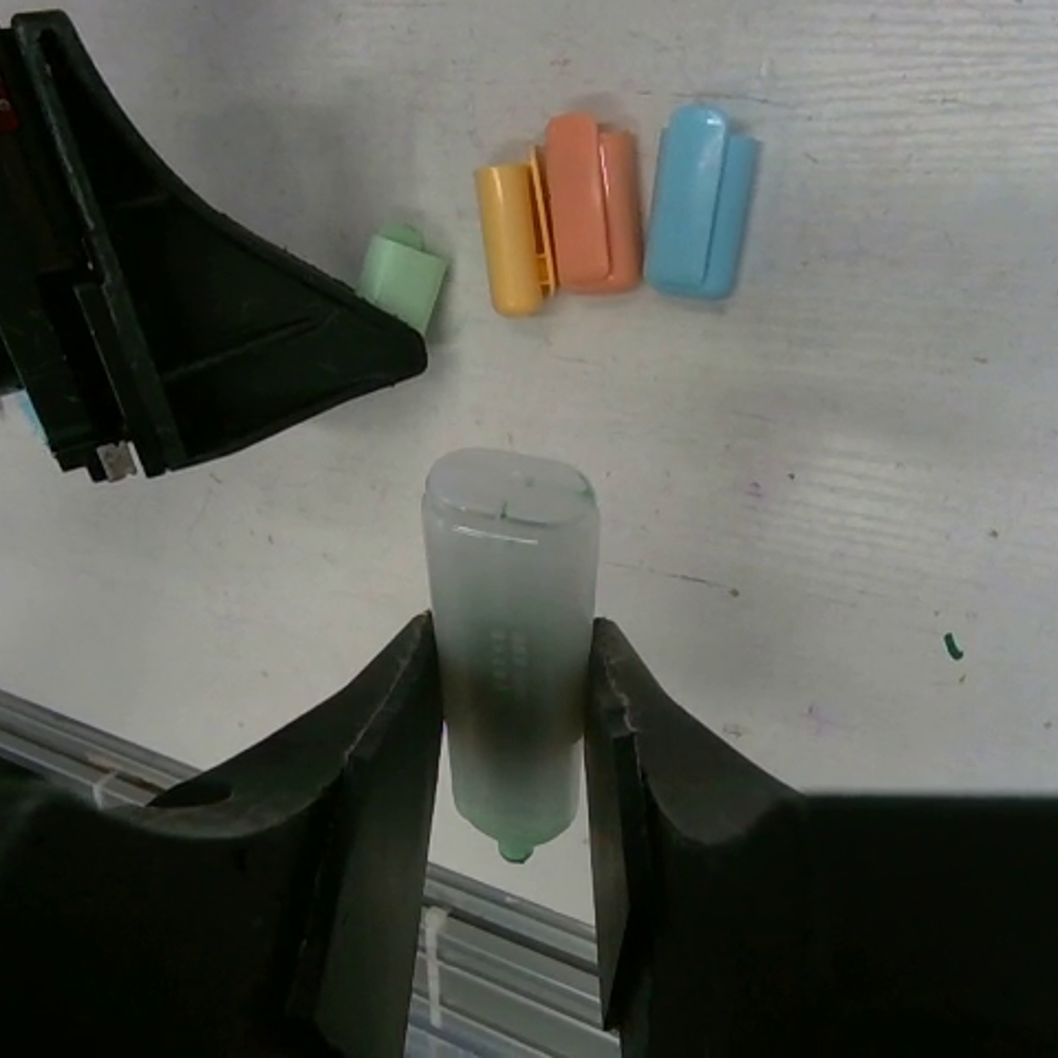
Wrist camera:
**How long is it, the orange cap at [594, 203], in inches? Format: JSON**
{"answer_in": 1.7}

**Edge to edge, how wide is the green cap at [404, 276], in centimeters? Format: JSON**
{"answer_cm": 2.3}

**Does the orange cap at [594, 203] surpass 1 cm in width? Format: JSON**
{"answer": true}

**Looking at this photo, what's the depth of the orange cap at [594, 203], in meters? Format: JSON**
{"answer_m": 0.221}

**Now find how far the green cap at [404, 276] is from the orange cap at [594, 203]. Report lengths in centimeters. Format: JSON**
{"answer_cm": 6.2}

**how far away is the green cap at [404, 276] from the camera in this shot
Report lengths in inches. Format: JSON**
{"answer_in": 9.9}

